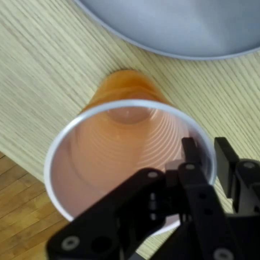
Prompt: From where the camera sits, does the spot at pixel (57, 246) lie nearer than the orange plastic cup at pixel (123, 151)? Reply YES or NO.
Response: YES

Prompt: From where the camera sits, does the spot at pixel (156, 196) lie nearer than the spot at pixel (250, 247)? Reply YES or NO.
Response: NO

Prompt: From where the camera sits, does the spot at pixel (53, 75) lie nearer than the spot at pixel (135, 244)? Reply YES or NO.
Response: NO

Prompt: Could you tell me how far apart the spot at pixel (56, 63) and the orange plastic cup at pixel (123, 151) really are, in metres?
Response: Best guess: 0.096 m.

